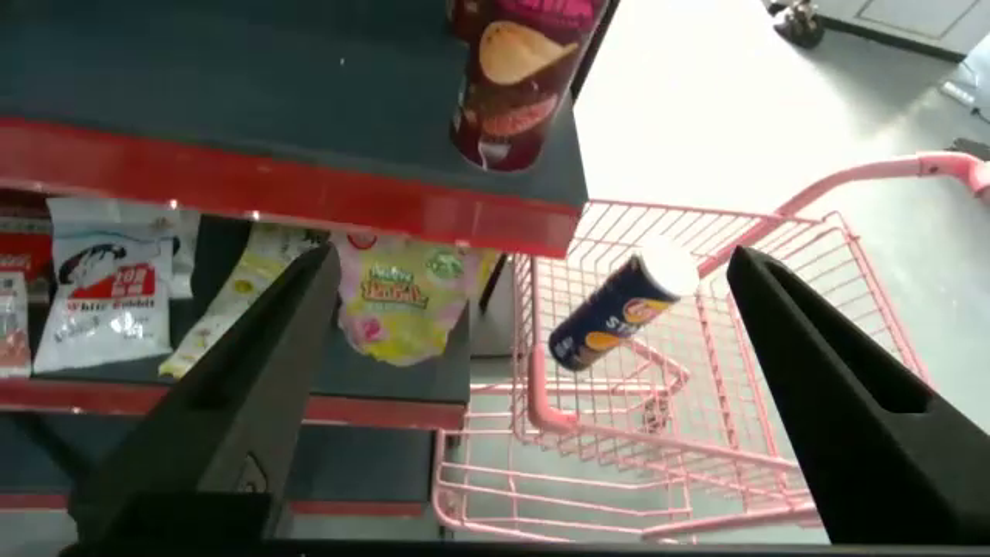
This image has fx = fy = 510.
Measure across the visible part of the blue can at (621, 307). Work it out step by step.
Physical size ≈ 6.7 cm
Opposite edges: (604, 282), (638, 330)
Apparent size = √((638 - 604)² + (330 - 282)²) = 59 px
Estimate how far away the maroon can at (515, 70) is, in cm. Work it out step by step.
Physical size ≈ 6.1 cm
Opposite edges: (471, 50), (567, 94)
Apparent size = √((567 - 471)² + (94 - 50)²) = 106 px
Depth = focal length × physical size / apparent size = 510 × 6.1 / 106 = 29.3 cm
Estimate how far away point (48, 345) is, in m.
0.588
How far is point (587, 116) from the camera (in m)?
2.112
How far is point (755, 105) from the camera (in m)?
2.480
